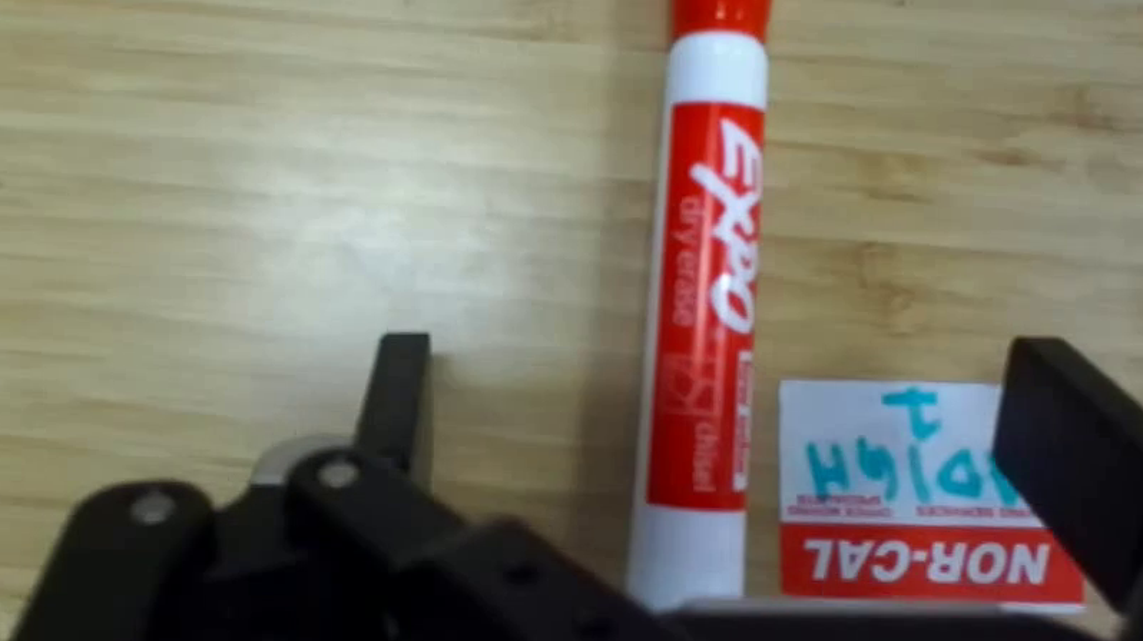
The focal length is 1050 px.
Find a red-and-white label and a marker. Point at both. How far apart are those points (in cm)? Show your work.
Red-and-white label: pixel (714, 166), depth ~ 16.0 cm
Marker: pixel (688, 538), depth ~ 15.3 cm
Gap in the image plane ~ 5.5 cm
Depth gap = 16.0 - 15.3 = 0.7 cm
Distance = sqrt(gap in the image plane**2 + depth gap**2) = sqrt(5.5**2 + 0.7**2) = 5.5 cm
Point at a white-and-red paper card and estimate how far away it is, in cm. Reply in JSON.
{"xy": [910, 528], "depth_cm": 17.4}
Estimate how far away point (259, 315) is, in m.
0.18
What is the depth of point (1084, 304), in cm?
17.7
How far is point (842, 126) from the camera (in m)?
0.18
